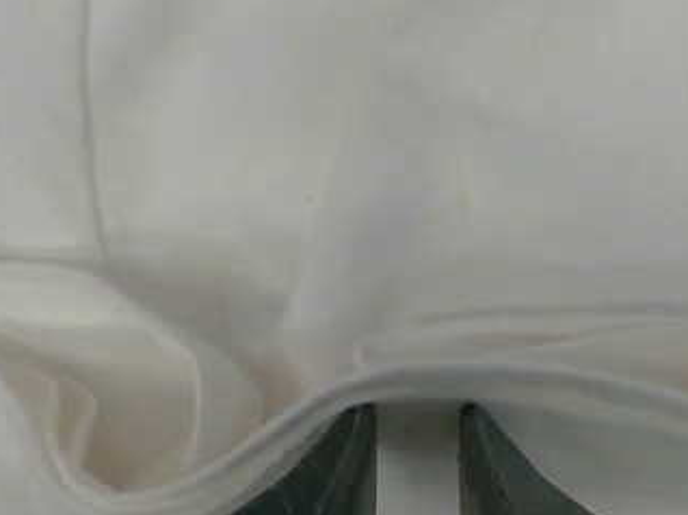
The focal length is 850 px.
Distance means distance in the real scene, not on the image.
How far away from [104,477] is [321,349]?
0.201 ft

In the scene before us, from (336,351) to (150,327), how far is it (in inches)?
1.77

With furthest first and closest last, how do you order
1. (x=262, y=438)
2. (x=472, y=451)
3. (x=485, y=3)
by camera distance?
(x=262, y=438) > (x=485, y=3) > (x=472, y=451)

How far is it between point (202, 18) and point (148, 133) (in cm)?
2.8

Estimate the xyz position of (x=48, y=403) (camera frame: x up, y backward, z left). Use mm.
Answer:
(-35, -207, 70)

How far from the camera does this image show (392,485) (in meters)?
0.193

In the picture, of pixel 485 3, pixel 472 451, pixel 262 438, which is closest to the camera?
pixel 472 451

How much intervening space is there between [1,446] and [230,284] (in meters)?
0.069

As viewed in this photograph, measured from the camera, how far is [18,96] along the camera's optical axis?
0.202m

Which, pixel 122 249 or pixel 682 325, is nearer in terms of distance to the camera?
pixel 682 325

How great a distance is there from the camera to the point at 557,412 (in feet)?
0.613

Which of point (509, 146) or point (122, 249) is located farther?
point (122, 249)

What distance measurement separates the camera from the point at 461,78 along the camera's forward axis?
0.586ft

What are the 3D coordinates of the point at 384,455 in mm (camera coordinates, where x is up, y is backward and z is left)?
(-45, -191, -9)

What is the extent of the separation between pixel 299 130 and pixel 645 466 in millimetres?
108

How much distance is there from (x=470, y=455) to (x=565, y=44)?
9.0cm

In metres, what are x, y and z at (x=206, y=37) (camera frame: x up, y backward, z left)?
(0.047, -0.190, 0.029)

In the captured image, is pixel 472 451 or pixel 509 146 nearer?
pixel 472 451

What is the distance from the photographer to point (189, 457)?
0.657 ft

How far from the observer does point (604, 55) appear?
0.172 m

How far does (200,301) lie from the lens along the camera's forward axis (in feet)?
0.673

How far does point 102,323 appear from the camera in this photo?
207 millimetres

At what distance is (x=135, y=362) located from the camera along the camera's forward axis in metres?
0.206
